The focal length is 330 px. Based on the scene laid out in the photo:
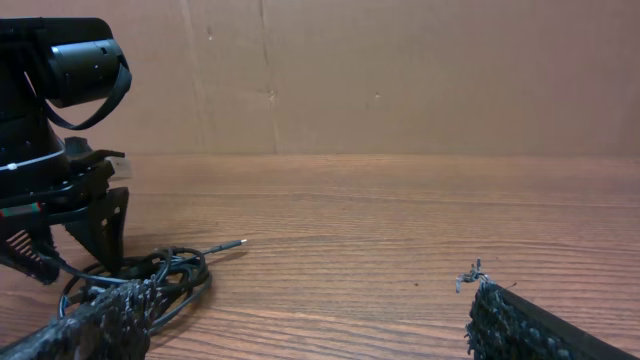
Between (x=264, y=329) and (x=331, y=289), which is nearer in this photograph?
(x=264, y=329)

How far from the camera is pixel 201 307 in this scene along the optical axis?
314 millimetres

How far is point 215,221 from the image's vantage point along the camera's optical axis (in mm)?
444

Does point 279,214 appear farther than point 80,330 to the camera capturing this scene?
Yes

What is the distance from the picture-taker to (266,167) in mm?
592

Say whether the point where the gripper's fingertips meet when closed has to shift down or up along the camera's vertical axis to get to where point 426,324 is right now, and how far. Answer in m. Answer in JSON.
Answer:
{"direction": "down", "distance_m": 0.093}

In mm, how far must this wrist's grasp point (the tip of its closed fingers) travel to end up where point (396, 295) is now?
244

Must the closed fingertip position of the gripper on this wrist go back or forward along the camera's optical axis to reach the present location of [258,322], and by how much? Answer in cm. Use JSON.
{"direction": "forward", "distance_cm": 20.0}

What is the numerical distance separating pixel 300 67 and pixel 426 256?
14.98 inches

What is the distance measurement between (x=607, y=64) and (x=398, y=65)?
12.37 inches

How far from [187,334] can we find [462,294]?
0.844 ft

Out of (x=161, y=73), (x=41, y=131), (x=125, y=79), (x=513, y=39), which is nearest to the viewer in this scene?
(x=41, y=131)

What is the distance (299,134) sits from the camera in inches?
24.47

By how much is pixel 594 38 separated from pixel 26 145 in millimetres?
702

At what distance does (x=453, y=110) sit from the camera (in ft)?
1.836

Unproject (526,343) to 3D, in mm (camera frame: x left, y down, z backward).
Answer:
(-47, 37, -72)

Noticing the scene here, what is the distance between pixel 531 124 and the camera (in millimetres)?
550

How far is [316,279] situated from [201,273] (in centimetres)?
11.7

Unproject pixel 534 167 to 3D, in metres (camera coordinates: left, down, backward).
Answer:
(-0.358, -0.018, -0.530)

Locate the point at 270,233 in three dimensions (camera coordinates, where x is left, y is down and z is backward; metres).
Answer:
(0.059, 0.070, -0.413)

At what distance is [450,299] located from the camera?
30.4 centimetres

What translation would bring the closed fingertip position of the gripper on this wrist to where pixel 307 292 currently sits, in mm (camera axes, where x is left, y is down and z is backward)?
(9, 79, -228)

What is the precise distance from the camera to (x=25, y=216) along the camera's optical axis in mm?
240

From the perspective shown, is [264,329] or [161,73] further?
[161,73]

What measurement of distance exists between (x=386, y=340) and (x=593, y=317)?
0.595 ft

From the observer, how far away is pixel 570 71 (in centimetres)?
50.6

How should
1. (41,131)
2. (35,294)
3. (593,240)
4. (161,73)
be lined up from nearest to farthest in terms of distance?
1. (41,131)
2. (35,294)
3. (593,240)
4. (161,73)
